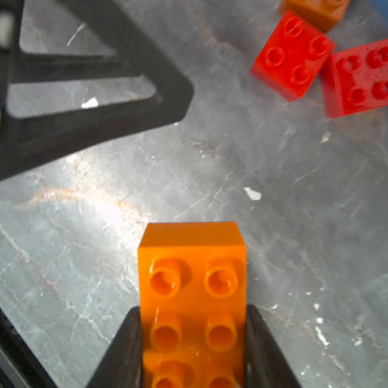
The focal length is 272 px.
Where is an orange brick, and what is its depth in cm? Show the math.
Pixel: (191, 259)
Edges: (140, 312), (246, 311)
Apparent span = √((246 - 140)² + (312 - 311)²) = 106 px
Physical span ≈ 3.2 cm
Distance from the camera = focal length × physical span / apparent span = 272 × 3.2 / 106 = 8.2 cm
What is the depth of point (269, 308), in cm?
17.8
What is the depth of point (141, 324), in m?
0.08
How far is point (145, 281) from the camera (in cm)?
8.1
